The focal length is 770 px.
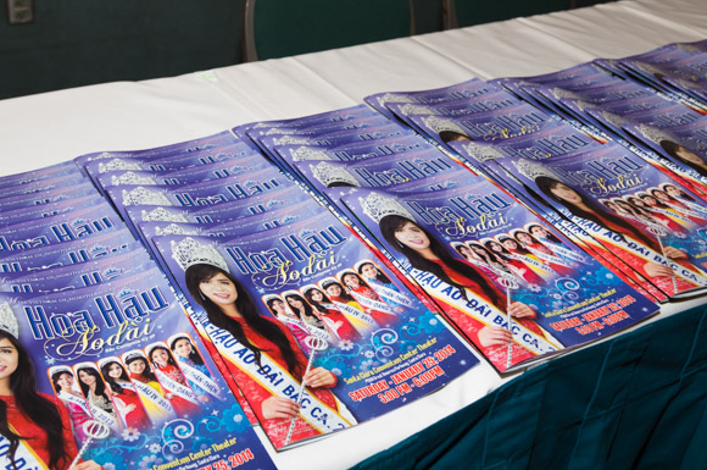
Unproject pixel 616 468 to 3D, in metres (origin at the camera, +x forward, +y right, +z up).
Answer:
(0.74, 0.25, -0.22)

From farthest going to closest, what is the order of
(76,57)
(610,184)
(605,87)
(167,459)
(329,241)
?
(76,57) > (605,87) > (610,184) > (329,241) > (167,459)

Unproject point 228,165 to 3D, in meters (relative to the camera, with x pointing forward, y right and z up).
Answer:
(0.84, -0.14, 0.08)

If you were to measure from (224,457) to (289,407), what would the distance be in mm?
63

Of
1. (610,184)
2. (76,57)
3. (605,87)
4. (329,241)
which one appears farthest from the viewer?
(76,57)

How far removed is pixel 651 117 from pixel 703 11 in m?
0.60

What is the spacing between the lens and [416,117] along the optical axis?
98cm

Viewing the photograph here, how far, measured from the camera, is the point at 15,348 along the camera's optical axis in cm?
56

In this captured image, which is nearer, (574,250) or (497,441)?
(497,441)

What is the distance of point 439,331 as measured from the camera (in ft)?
2.06

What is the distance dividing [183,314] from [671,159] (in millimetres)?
612

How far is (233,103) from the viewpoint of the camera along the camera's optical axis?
1013 millimetres

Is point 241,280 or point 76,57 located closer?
point 241,280

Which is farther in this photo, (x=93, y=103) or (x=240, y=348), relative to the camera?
(x=93, y=103)

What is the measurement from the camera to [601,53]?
1275mm

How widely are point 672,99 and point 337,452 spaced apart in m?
0.79

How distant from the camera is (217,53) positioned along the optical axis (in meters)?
2.19

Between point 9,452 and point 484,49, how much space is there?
99cm

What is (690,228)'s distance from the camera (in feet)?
2.59

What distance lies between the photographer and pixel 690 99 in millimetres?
1100

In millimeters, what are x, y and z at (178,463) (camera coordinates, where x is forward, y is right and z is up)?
(495, -115, -150)

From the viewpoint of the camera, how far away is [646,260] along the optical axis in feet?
2.40

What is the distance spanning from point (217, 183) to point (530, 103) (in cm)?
48
